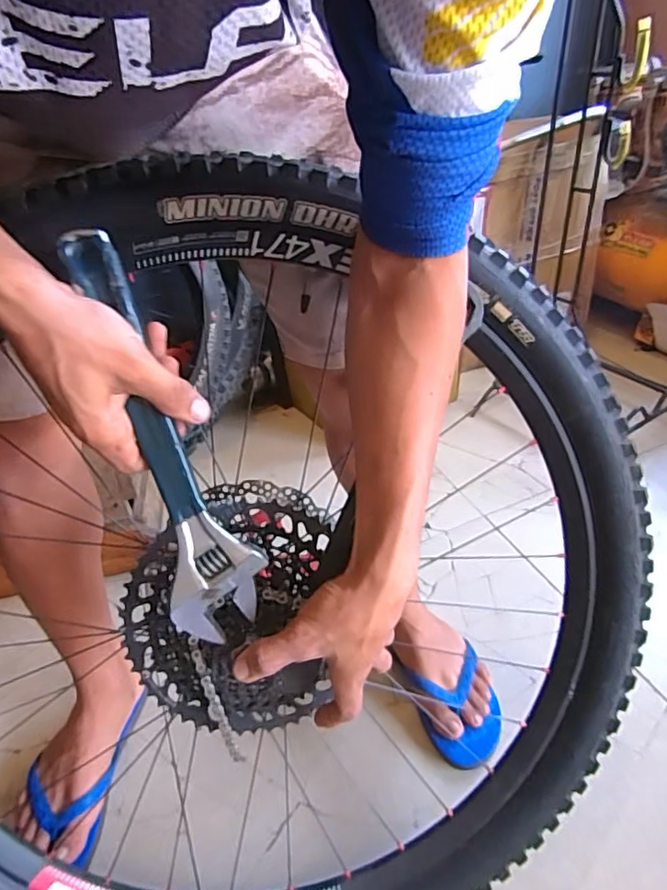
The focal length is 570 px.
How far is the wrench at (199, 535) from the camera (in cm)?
39.1
